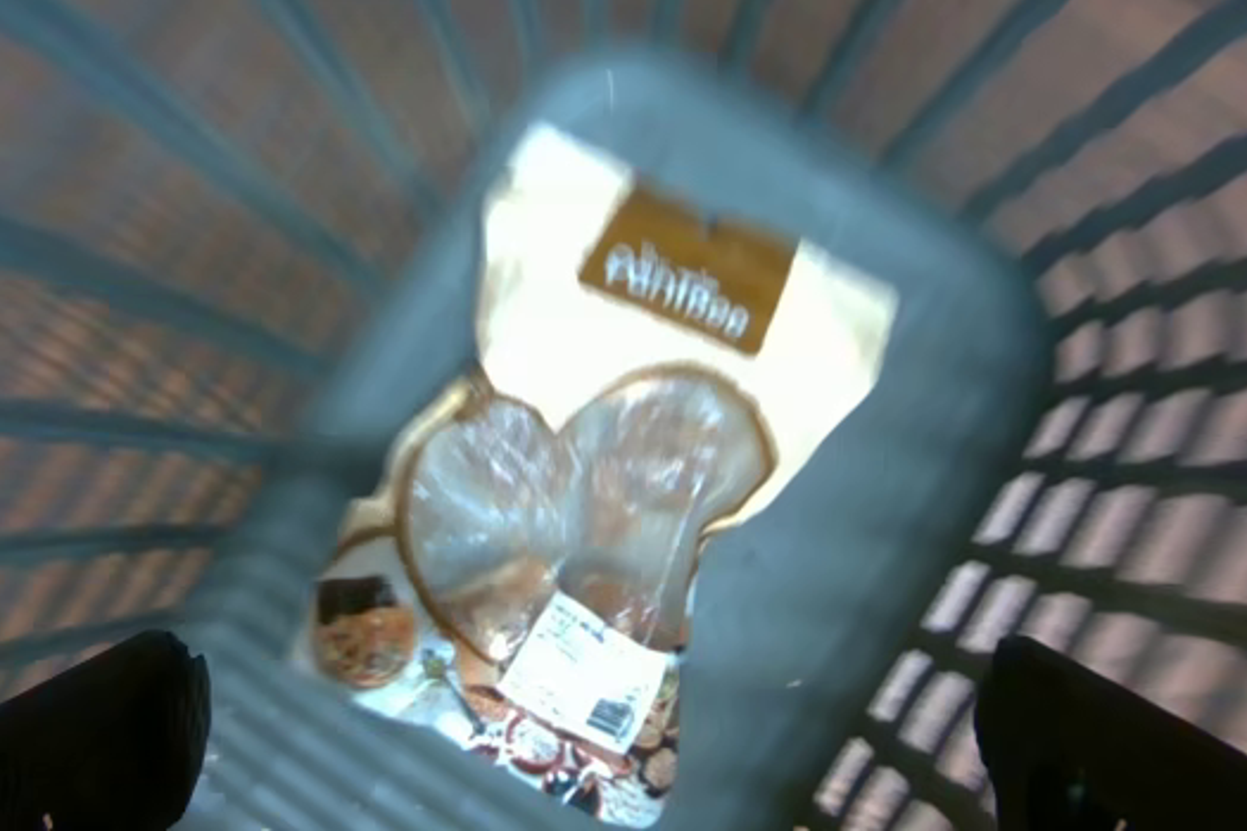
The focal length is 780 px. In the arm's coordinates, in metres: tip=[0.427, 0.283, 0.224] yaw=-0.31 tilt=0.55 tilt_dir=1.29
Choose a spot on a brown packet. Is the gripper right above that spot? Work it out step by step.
Brown packet: at (685, 335)
Where the gripper would land: (572, 549)
Gap right in the image ~ 0.039 m
Gap up in the image ~ 0.075 m
Image right, in the arm's axes = (cos(yaw), sin(yaw)) = (cos(-0.31), sin(-0.31)) = (0.952, -0.305)
Image up, in the arm's axes = (-sin(yaw), cos(yaw)) = (0.305, 0.952)
Move = gap right * image right + gap up * image up = 0.039 * (0.952, -0.305) + 0.075 * (0.305, 0.952) = (0.060, 0.060) m
Target = tip + move = (0.427, 0.283) + (0.060, 0.060) = (0.487, 0.343) m
Length of the move = sqrt(0.060**2 + 0.060**2) = 0.085 m
Lined up (within 0.02 m)? 0.085 >= 0.02, so no
